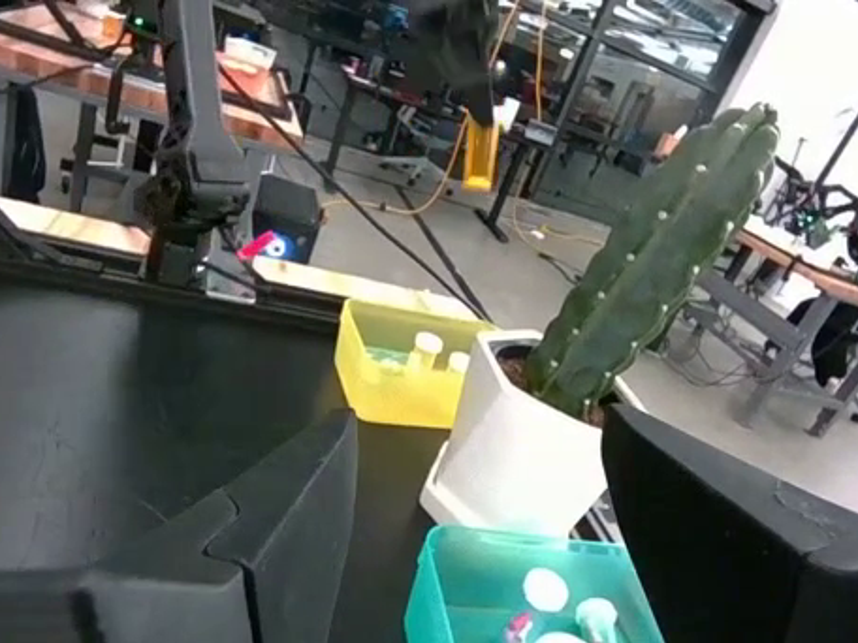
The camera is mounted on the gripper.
Operator: Tell me the horizontal and vertical moves to align the end effector with the white cap near (544, 589).
(A) right by 2.1 inches, then down by 8.3 inches (B) left by 2.1 inches, then down by 8.3 inches (C) right by 2.1 inches, then up by 8.3 inches (D) left by 2.1 inches, then up by 8.3 inches
Robot: A
Operator: Advance the TCP 10 inches along its approach direction: would it remain short of the teal bin near (473, 563)?
(A) Yes (B) No
Robot: B
Operator: Advance the TCP 3.3 inches along its approach direction: would it remain short of the white cap near (544, 589)?
(A) No (B) Yes
Robot: B
Operator: up or down in the cam view to aim at the teal bin near (473, 563)
(A) up (B) down
Robot: B
